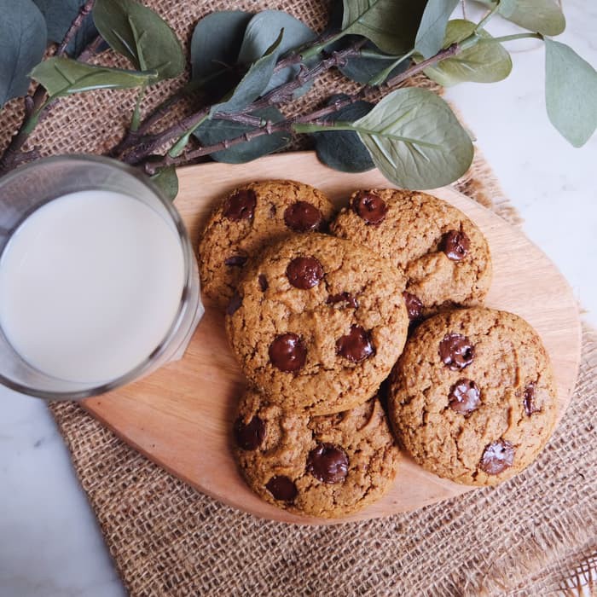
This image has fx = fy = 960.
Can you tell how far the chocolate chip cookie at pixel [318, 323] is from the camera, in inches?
15.2

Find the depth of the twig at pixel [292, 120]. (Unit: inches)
16.3

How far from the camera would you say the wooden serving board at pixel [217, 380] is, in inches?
16.5

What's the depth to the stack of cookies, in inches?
15.1

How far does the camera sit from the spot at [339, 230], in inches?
16.1

